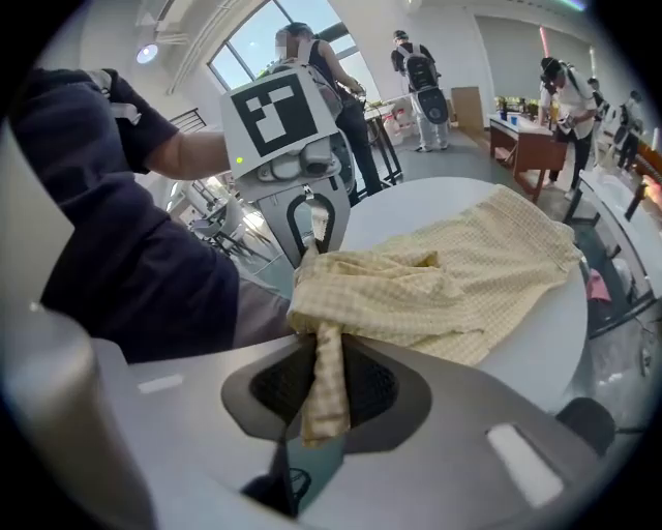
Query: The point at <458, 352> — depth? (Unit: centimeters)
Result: Around 12.4 cm.
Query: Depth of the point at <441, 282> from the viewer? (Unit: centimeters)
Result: Around 15.1 cm.
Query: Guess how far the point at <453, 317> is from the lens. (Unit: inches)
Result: Around 5.5 in.
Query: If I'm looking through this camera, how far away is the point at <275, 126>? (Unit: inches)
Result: Around 3.6 in.
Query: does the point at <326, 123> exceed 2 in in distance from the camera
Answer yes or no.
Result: Yes.
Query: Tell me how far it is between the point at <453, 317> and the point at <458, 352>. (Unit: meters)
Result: Around 0.039 m.
